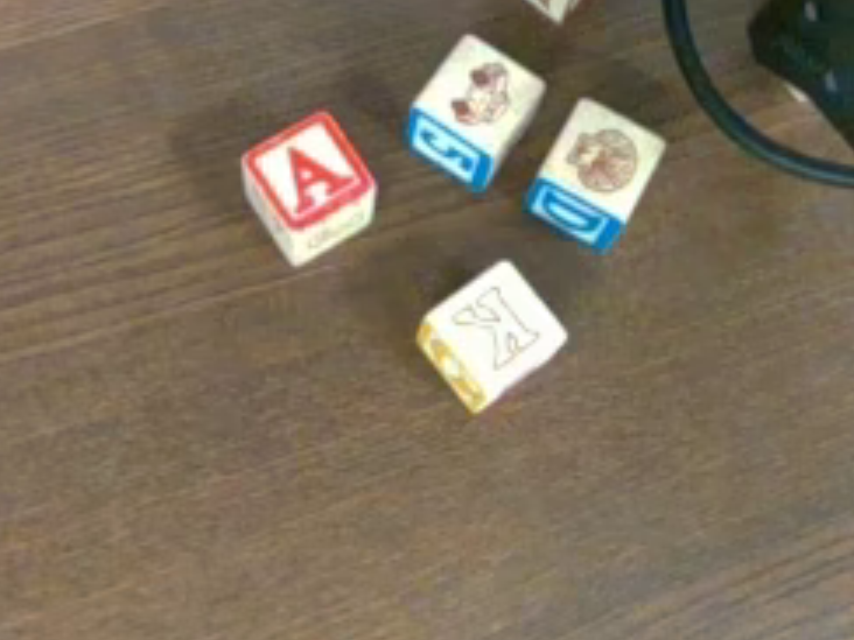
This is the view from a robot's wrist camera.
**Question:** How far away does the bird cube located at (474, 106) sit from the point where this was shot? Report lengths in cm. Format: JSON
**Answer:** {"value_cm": 35.0}

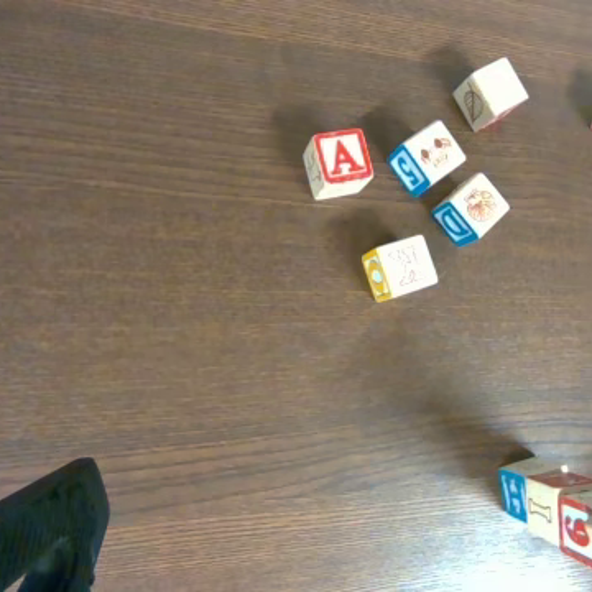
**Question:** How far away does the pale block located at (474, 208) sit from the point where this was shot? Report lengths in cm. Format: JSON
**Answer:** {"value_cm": 32.8}

